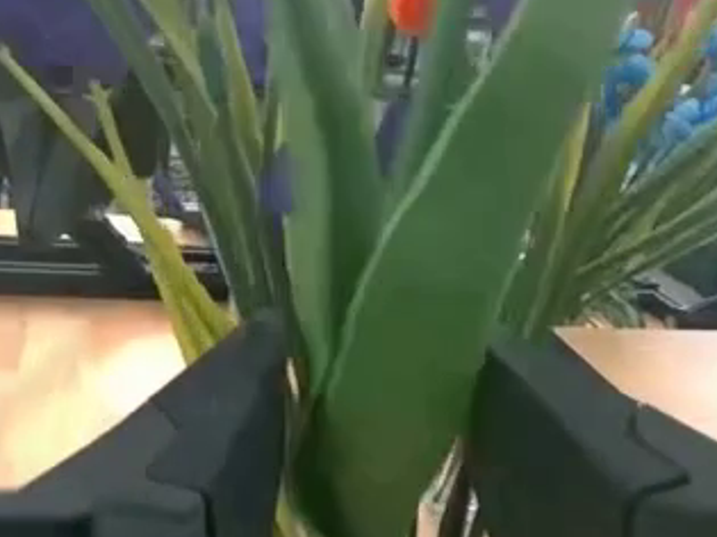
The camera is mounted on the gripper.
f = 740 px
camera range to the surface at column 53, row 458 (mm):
389
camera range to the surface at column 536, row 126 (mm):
79
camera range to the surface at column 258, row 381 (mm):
78
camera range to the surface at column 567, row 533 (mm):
75
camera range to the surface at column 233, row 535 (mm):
64
